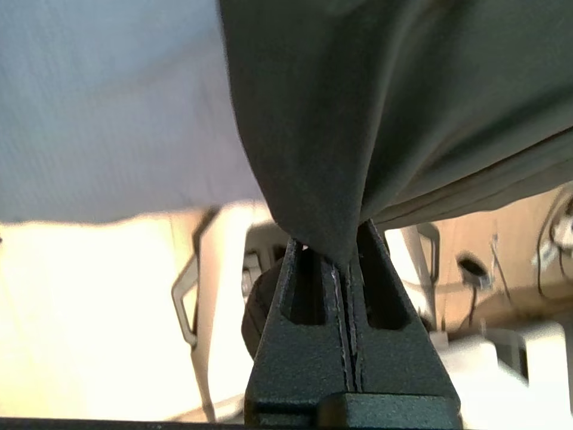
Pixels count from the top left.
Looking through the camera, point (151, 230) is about 90.4 centimeters away.
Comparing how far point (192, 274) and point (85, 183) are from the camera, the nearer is point (85, 183).
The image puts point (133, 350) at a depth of 102.6 centimeters.
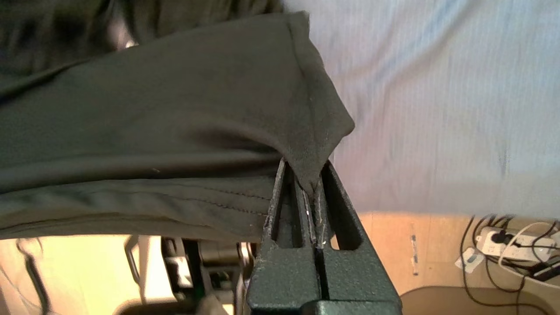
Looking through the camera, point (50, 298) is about 125.7 centimeters away.
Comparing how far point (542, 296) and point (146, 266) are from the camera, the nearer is point (146, 266).
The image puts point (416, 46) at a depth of 32.0 centimeters.
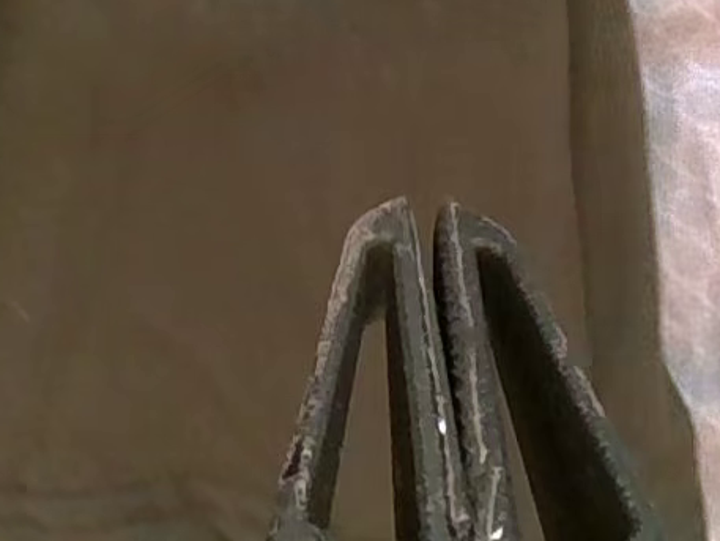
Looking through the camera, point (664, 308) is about 18.2 centimeters away.
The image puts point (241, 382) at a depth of 18.0 centimeters.
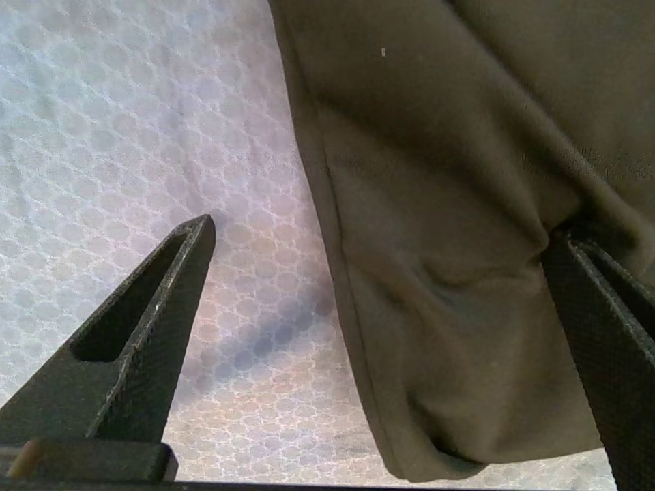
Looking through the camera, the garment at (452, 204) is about 12.0 centimeters away.
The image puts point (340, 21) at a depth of 10.8 centimeters.
